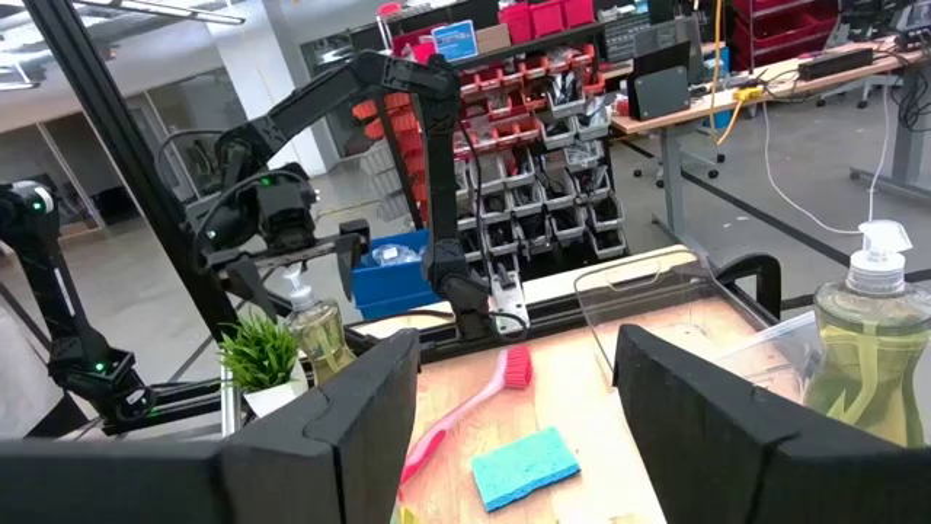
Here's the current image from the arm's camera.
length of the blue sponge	0.102 m
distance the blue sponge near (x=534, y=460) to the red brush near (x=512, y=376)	0.140 m
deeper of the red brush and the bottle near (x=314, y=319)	the red brush
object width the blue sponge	0.055 m
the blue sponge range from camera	0.492 m
